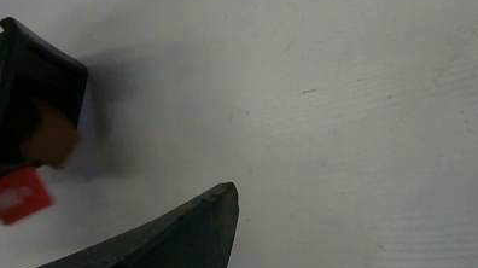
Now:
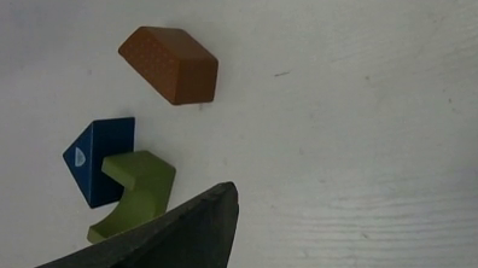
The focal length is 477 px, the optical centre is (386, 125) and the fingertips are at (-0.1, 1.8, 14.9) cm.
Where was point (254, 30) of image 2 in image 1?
[285, 51]
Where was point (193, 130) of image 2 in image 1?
[222, 141]
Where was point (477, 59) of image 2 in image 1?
out of view
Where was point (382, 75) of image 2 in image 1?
[403, 95]
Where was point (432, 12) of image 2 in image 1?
[452, 40]
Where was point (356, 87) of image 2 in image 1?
[379, 105]
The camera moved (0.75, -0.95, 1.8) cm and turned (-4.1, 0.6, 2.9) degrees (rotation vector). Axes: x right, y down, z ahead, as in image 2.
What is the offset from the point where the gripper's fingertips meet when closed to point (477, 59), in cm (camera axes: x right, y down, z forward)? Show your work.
Same point in image 1: out of view, so can't triangulate
Depth ≈ 21.4 cm
Right of the camera = (x - centre x) × depth / focal length = (477 - 386) × 21.4 / 477 = 4.1 cm
Down from the camera = (y - centre y) × depth / focal length = (59 - 125) × 21.4 / 477 = -3.0 cm
From the fingertips = (right, down, depth) - fingertips = (4.1, -3.0, 21.4) - (-0.1, 1.8, 14.9) = (4.2, -4.8, 6.5) cm
Between the fingers? no
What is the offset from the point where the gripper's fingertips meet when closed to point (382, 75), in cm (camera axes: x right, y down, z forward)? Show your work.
Same point in image 1: (403, 95)
Lens distortion: small
With the camera's turn undone = (403, 95) rotated by (4.1, -0.6, -2.9) degrees = (396, 60)
Parallax in y = 60 - 75 = -15 px
Pixels from centre = 60 - 125 = -65 px
Depth = (focal length × move down - pixels from centre × move ahead) / parallax = (477 × (-0.95) - (-65) × 1.8) / (-15) = (-453.15 - (-117)) / (-15) = -336.15 / (-15) = 22.4 cm
Right of the camera = (x - centre x) × depth / focal length = (382 - 386) × 22.4 / 477 = -0.2 cm
Down from the camera = (y - centre y) × depth / focal length = (75 - 125) × 22.4 / 477 = -2.3 cm
From the fingertips = (right, down, depth) - fingertips = (-0.2, -2.3, 22.4) - (-0.1, 1.8, 14.9) = (-0.1, -4.1, 7.5) cm
Between the fingers? no
